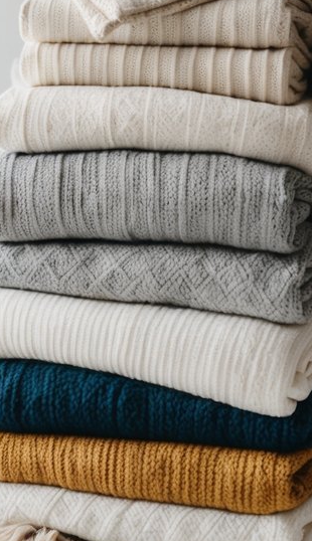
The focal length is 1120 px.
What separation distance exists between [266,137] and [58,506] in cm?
39

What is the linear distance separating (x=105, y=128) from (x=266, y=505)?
14.1 inches

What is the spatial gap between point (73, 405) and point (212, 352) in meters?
0.14

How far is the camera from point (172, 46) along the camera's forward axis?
1.01 m

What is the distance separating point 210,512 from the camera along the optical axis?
38.8 inches

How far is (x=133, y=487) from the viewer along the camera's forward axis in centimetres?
100

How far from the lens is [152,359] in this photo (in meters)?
0.98

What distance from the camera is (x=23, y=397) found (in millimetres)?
1030

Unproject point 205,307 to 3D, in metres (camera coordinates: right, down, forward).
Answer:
(0.04, 0.03, 0.98)

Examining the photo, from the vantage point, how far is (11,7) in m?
1.86

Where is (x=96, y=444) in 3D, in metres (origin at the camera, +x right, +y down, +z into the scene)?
(-0.05, 0.16, 1.01)

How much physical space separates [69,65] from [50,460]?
0.36m

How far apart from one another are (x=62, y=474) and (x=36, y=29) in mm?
413

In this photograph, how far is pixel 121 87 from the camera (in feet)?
3.32

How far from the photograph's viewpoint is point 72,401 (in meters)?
1.01

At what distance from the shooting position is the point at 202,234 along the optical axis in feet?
3.17

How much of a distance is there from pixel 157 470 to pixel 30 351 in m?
0.16

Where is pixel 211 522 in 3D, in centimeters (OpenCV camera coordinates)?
(5, 22, 98)
